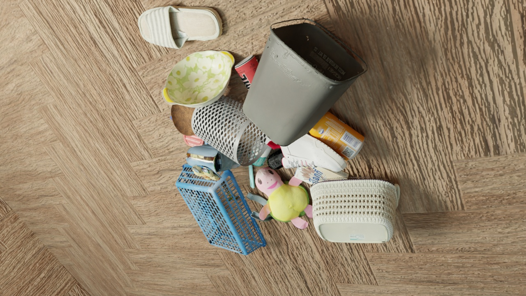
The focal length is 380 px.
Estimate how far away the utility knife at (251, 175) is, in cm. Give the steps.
Opposite edges: (250, 164), (252, 188)
Actual size parallel to the image plane ≈ 8.1 cm
Size in the image = √((252 − 250)² + (188 − 164)²) = 24 px
Distance from the camera = focal length × actual size ÷ size in the image = 380 × 8.1 ÷ 24 = 128.2 cm
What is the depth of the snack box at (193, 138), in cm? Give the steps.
Opposite edges: (169, 117), (206, 145)
Actual size parallel to the image plane ≈ 15.4 cm
Size in the image = √((206 − 169)² + (145 − 117)²) = 46 px
Distance from the camera = focal length × actual size ÷ size in the image = 380 × 15.4 ÷ 46 = 127.2 cm
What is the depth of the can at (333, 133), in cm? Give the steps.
Opposite edges: (317, 122), (359, 151)
Actual size parallel to the image plane ≈ 13.5 cm
Size in the image = √((359 − 317)² + (151 − 122)²) = 51 px
Distance from the camera = focal length × actual size ÷ size in the image = 380 × 13.5 ÷ 51 = 100.6 cm
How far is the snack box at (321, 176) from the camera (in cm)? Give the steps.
Opposite edges: (293, 176), (348, 176)
Actual size parallel to the image plane ≈ 16.5 cm
Size in the image = 348 − 293 = 55 px
Distance from the camera = focal length × actual size ÷ size in the image = 380 × 16.5 ÷ 55 = 114.0 cm
